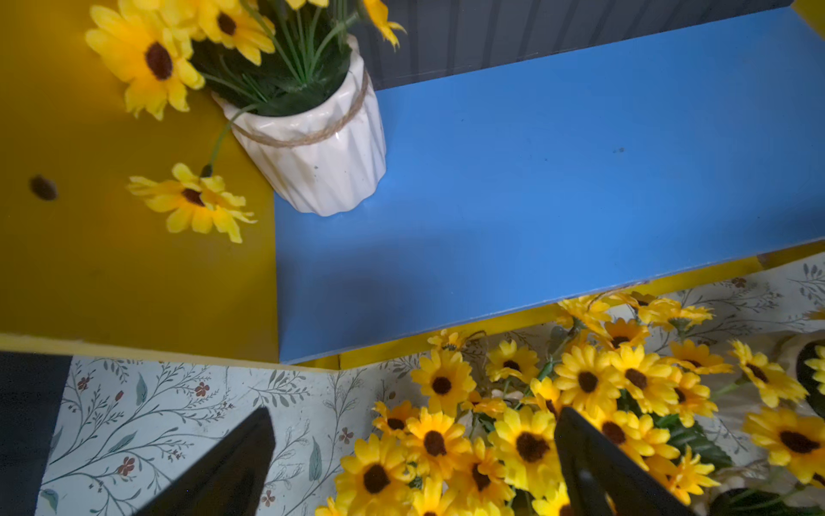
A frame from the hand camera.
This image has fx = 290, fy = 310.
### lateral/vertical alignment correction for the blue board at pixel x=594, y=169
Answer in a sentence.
The offset is 13.9 cm right and 4.5 cm up.

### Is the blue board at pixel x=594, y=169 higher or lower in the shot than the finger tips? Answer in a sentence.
The blue board at pixel x=594, y=169 is higher in the shot.

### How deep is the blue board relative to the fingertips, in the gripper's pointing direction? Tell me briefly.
The blue board: 16.2 cm.

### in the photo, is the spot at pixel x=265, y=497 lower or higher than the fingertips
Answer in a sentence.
The spot at pixel x=265, y=497 is lower in the photo.

